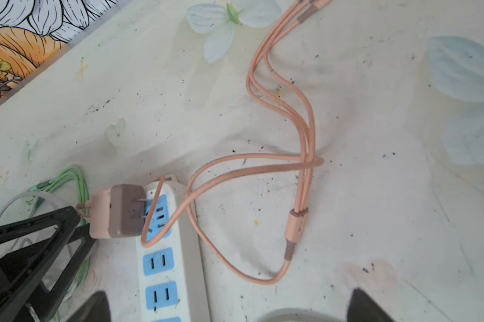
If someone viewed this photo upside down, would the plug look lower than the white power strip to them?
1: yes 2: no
1
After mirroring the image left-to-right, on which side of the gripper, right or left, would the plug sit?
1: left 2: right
2
